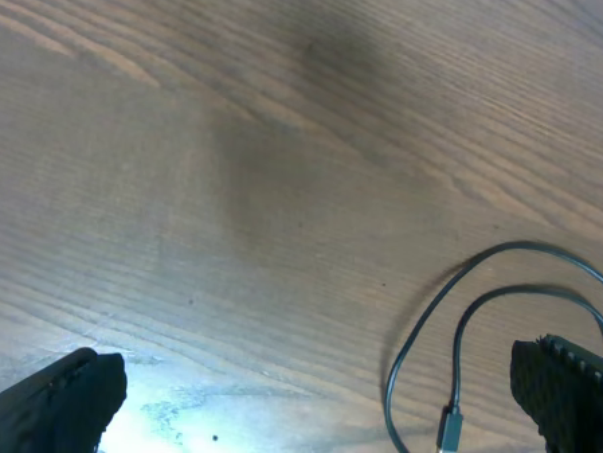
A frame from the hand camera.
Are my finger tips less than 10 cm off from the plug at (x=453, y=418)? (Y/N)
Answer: N
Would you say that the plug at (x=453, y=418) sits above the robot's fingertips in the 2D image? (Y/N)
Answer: N
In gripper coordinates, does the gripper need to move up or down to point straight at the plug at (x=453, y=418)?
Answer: down
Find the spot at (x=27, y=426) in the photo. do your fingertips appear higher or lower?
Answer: higher
